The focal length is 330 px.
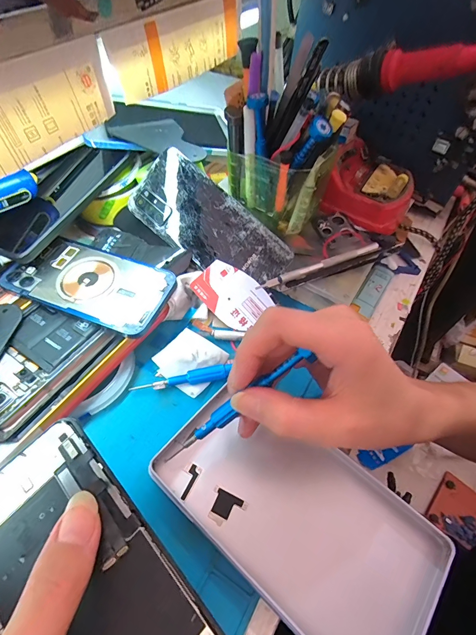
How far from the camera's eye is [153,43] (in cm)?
23.6

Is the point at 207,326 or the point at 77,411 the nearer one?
the point at 77,411

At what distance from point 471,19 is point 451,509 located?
1.160 meters

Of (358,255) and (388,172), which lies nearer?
(358,255)

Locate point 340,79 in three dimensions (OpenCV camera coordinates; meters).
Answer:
(0.093, -0.215, 0.302)

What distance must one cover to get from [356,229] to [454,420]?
20.4 cm

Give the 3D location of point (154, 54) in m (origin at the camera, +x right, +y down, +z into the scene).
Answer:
(-0.060, -0.190, 0.241)

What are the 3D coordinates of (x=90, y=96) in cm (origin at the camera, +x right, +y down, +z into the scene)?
(-9.3, -14.0, 21.2)

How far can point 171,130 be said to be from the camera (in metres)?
0.344

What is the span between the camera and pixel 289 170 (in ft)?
0.918

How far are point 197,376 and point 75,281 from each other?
0.438 feet

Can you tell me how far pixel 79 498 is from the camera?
0.155 meters

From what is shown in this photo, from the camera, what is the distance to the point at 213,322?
0.307m

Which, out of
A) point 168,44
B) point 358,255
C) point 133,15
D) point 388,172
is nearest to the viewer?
point 133,15

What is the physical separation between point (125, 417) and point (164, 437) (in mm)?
34

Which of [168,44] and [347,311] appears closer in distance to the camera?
[347,311]

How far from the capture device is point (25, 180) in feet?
0.991

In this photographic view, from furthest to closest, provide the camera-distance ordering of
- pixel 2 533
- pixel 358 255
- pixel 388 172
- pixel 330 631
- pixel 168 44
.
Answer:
pixel 388 172 → pixel 358 255 → pixel 168 44 → pixel 330 631 → pixel 2 533

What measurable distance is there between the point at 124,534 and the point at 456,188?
1.567 feet

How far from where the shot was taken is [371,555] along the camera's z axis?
0.710 feet

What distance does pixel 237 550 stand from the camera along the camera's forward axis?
20.9 centimetres

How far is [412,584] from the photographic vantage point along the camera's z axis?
20.5 cm

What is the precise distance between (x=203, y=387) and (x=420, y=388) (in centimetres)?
15.8
